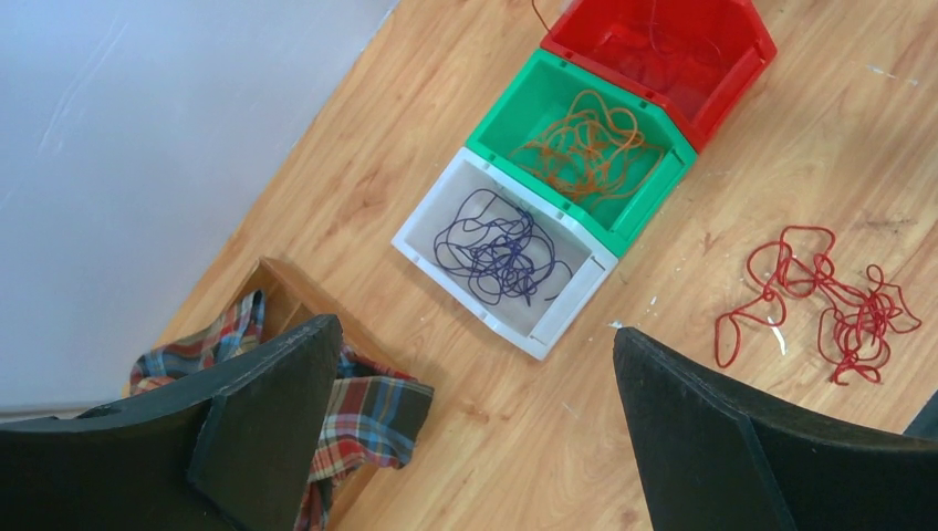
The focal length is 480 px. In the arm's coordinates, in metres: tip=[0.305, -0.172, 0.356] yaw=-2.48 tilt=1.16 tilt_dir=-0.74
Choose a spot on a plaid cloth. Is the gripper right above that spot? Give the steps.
Plaid cloth: at (379, 401)
Spot straight below the gripper: (602, 376)
Offset right in the picture ≈ -0.182 m
Offset up in the picture ≈ -0.027 m
Picture right, in the arm's axes = (cos(yaw), sin(yaw)) = (cos(-2.48), sin(-2.48)) = (-0.789, -0.614)
Picture up, in the arm's axes = (-sin(yaw), cos(yaw)) = (0.614, -0.789)
Move = offset right × picture right + offset up × picture up = -0.182 × (-0.789, -0.614) + (-0.027) × (0.614, -0.789) = (0.127, 0.133) m
New position = tip + move = (0.305, -0.172) + (0.127, 0.133) = (0.432, -0.039) m
Length of the move = √(0.127² + 0.133²) = 0.184 m
Lined up (within 0.02 m)? 0.184 ≥ 0.02, so no
